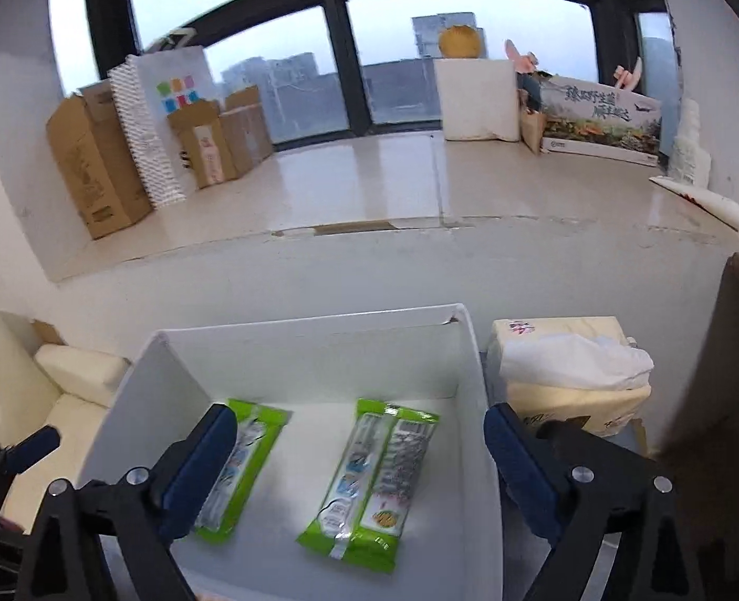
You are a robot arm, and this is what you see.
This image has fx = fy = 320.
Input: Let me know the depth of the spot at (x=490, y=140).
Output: 577mm, roughly.
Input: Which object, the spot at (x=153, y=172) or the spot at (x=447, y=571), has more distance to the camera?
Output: the spot at (x=153, y=172)
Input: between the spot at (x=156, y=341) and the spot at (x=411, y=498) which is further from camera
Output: The spot at (x=156, y=341) is the farther one.
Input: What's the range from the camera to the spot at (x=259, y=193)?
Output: Around 515mm.
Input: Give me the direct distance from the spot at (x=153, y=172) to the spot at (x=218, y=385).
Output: Around 590mm, point to point.
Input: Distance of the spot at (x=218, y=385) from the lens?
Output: It's roughly 314mm from the lens.
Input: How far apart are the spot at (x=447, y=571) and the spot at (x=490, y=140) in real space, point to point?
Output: ~696mm
